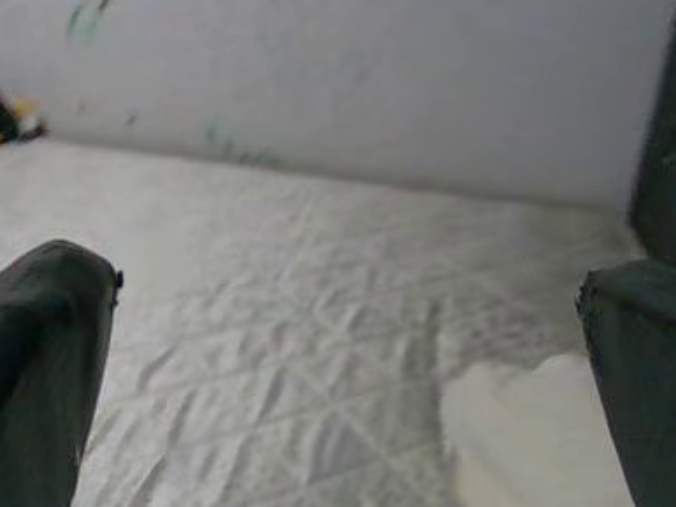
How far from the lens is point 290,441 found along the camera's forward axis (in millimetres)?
731

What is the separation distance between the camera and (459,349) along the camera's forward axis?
914 millimetres

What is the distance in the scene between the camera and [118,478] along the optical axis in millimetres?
659

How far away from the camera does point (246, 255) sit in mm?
1112

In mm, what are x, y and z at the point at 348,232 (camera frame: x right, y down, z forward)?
(17, -37, 1220)

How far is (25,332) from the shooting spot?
0.227 ft

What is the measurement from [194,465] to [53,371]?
65.2 cm

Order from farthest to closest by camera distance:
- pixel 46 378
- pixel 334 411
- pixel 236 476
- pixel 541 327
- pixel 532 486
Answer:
pixel 541 327, pixel 334 411, pixel 236 476, pixel 532 486, pixel 46 378

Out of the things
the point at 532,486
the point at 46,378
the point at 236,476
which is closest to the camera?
the point at 46,378

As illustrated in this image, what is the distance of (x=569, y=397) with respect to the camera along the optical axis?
61.0 centimetres

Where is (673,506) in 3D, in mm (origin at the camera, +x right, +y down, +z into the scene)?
(38, 28, 83)

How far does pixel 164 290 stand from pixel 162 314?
67 millimetres

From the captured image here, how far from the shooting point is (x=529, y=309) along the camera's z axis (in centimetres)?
102.3

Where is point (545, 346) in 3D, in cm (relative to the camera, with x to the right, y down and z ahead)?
(26.6, 12.0, 94.0)

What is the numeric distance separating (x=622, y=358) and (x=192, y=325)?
33.53 inches

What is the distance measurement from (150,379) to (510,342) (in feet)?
1.507

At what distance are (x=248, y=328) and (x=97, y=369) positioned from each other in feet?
2.737

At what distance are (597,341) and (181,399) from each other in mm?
720

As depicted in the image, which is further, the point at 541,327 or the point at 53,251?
the point at 541,327

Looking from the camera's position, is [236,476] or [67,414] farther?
[236,476]

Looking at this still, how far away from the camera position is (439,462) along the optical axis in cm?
72.4

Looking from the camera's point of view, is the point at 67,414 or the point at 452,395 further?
the point at 452,395

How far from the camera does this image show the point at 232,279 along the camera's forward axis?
1.035 meters
